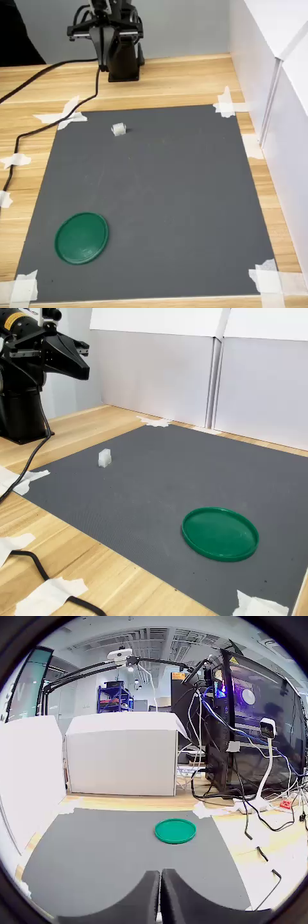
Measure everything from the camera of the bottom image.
Question: Please identify which of the point at <184, 806> and the lid @ <175, 831> is nearest the camera.
Answer: lid @ <175, 831>

Question: depth check: the point at <245, 811> vs the point at <208, 744>, which is farther
Answer: point at <208, 744>

Question: How much extra depth does the point at <177, 660> have over the point at <207, 746>? Answer in centimeters. Just the number.
Answer: 376.7

Question: What depth would a depth sensor at the camera report for the point at <68, 780>? Answer in centimeters. Just the number.
Answer: 53.5

Question: What's the z-distance of the point at <258, 746> from the camera? Answer in centimeters. Just the number.
Answer: 45.7

Question: I want to know how far the point at <207, 746> is from the lid @ <175, 831>. Answer in centimeters. Just the number.
Answer: 40.0

Question: Report the point-to-point distance between the point at <208, 744> and the point at <258, 746>. Answer in centimeters. Just the number.
Answer: 21.0

